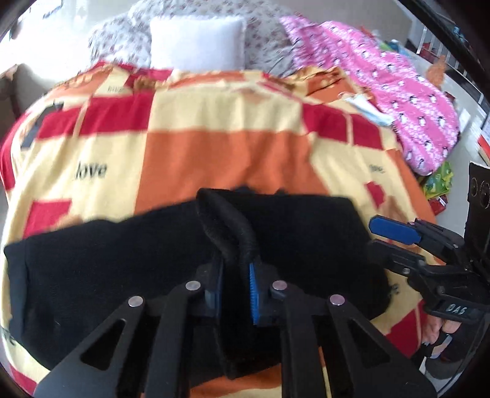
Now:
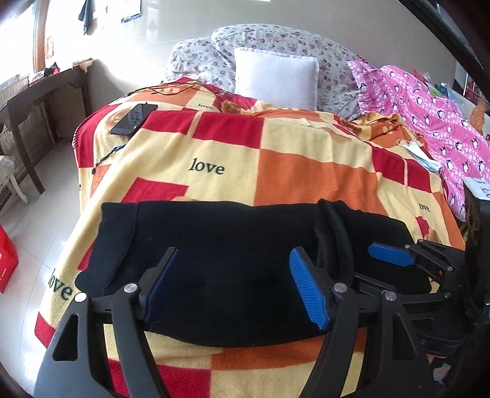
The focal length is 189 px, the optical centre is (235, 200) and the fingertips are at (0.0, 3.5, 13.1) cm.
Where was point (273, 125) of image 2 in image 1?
[164, 98]
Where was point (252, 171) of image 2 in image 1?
[137, 164]
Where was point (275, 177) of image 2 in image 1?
[164, 165]
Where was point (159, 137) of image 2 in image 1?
[48, 145]
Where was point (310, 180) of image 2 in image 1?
[210, 160]
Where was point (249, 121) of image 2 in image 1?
[137, 101]
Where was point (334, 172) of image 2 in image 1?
[246, 143]
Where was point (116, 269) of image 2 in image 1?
[22, 318]
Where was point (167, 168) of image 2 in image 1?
[56, 182]
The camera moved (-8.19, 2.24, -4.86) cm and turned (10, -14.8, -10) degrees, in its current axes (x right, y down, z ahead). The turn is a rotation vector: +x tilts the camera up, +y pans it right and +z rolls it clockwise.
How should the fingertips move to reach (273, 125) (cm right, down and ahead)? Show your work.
Same point in image 1: (164, 98)
Lens distortion: too large to triangulate
Depth by eye: about 31.9 cm
Right of the camera: about 6.8 cm
Down from the camera: about -13.7 cm
Offset = (right, down, depth) - fingertips = (6.8, -13.7, 31.9) - (0.0, 3.5, 13.1) = (6.8, -17.2, 18.8) cm
Between the fingers? no
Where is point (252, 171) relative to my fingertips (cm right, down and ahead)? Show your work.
Same point in image 1: (137, 164)
Lens distortion: too large to triangulate
Depth by eye: about 28.1 cm
Right of the camera = (x - centre x) * depth / focal length = (252 - 235) * 28.1 / 189 = 2.5 cm
Down from the camera = (y - centre y) * depth / focal length = (171 - 200) * 28.1 / 189 = -4.3 cm
Offset = (right, down, depth) - fingertips = (2.5, -4.3, 28.1) - (0.0, 3.5, 13.1) = (2.5, -7.8, 15.0) cm
Between the fingers? no
